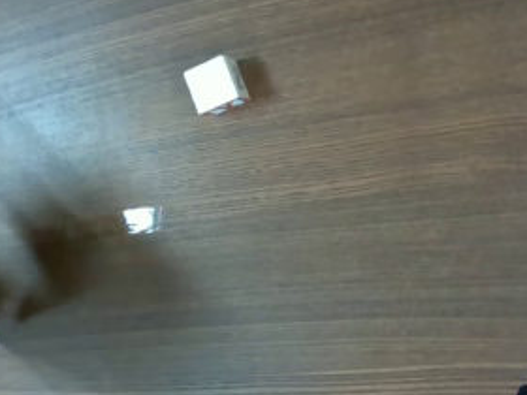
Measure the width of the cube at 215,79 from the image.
1.4 inches
